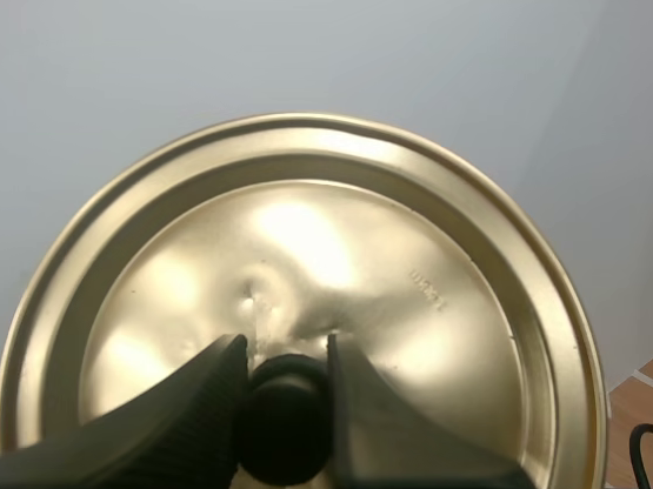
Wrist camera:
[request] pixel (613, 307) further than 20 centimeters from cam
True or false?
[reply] True.
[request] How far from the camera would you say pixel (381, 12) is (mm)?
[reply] 398 millimeters.
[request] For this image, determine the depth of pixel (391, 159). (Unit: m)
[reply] 0.135 meters.
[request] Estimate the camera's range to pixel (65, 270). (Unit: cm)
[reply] 14.0 centimeters.
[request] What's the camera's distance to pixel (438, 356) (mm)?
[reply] 135 millimeters.
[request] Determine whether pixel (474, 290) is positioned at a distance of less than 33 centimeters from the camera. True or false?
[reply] True.
